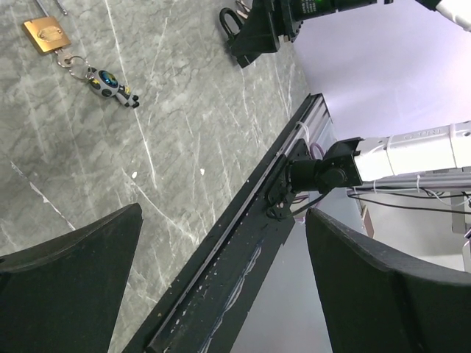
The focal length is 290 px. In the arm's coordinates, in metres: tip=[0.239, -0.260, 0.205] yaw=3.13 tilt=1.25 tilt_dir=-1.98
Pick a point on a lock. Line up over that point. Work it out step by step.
Lock: at (45, 32)
Spot straight below the gripper: (74, 219)
Gap right in the picture ≈ -0.050 m
Gap up in the picture ≈ 0.163 m
Picture right, in the arm's axes = (cos(yaw), sin(yaw)) = (cos(3.13), sin(3.13)) = (-1.000, 0.012)
Picture up, in the arm's axes = (-sin(yaw), cos(yaw)) = (-0.012, -1.000)
Move = gap right * picture right + gap up * picture up = -0.050 * (-1.000, 0.012) + 0.163 * (-0.012, -1.000) = (0.048, -0.164) m
Goal = tip + move = (0.239, -0.260) + (0.048, -0.164) = (0.287, -0.424) m
Distance to move = sqrt(0.048^2 + (-0.164)^2) = 0.171 m
Lined up already (within 0.02 m)? 0.171 >= 0.02, so no
